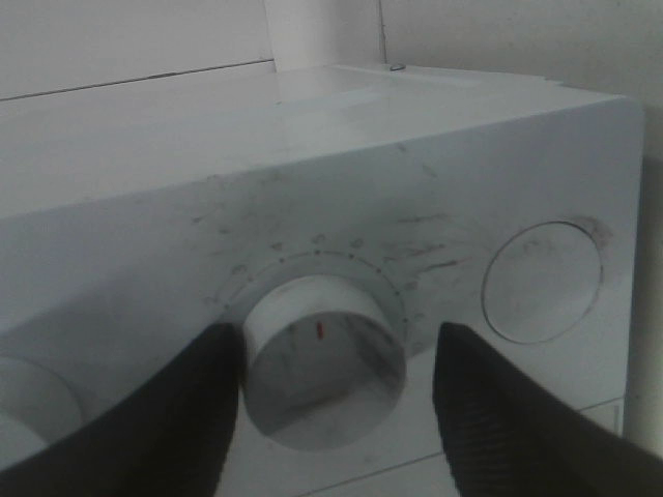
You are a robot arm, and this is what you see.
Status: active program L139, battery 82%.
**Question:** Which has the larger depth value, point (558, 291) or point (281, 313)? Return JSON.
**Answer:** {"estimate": "point (558, 291)"}

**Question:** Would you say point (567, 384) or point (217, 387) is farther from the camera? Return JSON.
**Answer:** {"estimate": "point (567, 384)"}

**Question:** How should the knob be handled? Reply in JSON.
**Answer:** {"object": "round knob", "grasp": "pinch opposite sides", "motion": "turn gently about its axis", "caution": "do not force it or pull it off"}

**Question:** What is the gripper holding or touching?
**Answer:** The two dark fingers are on either side of the round knob, but it isn't clear whether they touch it.

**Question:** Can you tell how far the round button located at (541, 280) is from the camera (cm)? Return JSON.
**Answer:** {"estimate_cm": 13.8}

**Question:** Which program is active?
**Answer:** The active program is L139.

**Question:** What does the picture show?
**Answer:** A close-up of a worn white appliance panel with a round knob that has a red mark, more round parts on either side, and two dark gripper fingers around the knob.

